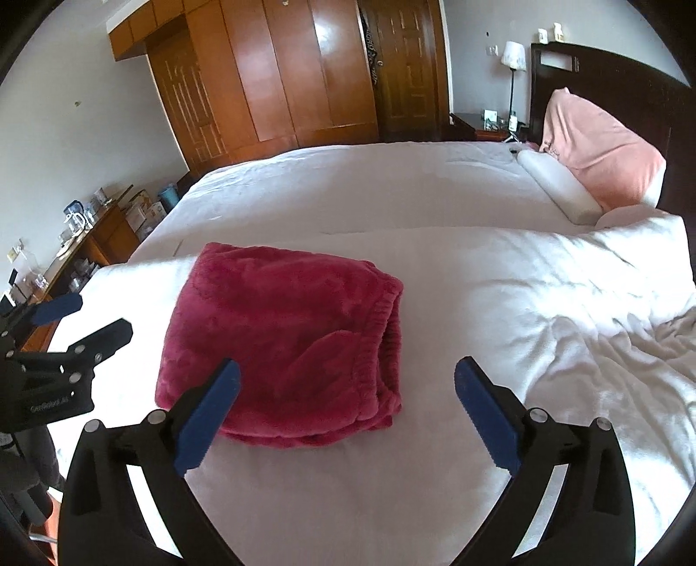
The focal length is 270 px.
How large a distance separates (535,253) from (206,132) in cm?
351.8

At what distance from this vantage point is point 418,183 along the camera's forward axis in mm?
937

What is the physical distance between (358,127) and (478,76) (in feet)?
4.024

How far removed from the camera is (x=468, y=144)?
3.940 ft

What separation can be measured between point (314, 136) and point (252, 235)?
1.912 m

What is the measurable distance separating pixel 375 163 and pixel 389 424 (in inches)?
42.75

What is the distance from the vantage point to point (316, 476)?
26.6cm

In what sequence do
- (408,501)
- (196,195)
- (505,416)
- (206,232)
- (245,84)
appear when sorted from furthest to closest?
(245,84) → (196,195) → (206,232) → (408,501) → (505,416)

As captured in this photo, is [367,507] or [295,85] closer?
[367,507]

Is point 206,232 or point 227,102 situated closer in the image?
point 206,232

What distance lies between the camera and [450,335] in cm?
36.6

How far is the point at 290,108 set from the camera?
2.058 metres

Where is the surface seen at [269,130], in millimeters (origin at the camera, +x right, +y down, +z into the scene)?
(-749, -1496, 2227)

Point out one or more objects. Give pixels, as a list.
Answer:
- gathered elastic waistband [383, 331]

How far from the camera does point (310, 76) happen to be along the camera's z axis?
5.974ft

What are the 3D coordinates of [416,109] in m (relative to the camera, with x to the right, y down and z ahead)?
(0.817, -2.062, 2.618)

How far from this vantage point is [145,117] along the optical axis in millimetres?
2037

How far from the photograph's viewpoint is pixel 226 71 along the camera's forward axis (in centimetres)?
170.6
